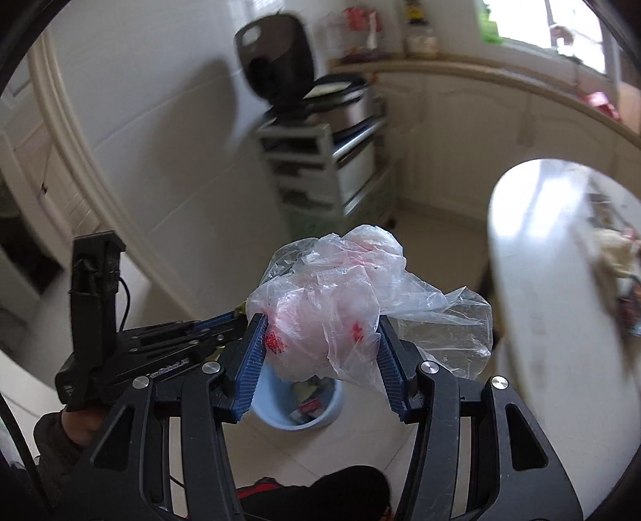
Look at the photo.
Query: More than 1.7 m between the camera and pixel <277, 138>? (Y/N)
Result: N
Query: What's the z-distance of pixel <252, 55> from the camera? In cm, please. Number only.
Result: 47
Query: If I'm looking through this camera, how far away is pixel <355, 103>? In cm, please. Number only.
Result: 63
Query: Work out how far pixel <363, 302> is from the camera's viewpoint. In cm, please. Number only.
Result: 11
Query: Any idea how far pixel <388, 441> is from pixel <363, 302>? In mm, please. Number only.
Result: 760
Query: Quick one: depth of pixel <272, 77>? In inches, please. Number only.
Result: 20
